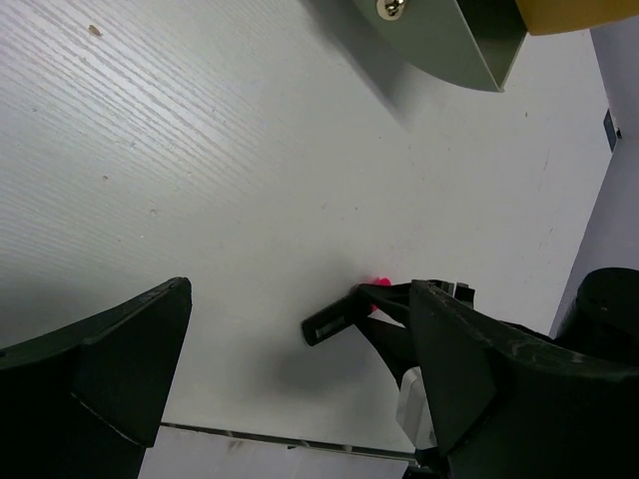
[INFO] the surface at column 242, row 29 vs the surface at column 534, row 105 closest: the surface at column 242, row 29
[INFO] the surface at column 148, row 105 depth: 0.237m
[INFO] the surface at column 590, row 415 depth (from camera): 0.053m
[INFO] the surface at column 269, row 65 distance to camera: 0.282m
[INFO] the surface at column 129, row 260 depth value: 0.247m
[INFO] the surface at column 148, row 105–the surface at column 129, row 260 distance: 0.097m
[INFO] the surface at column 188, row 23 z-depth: 0.242m
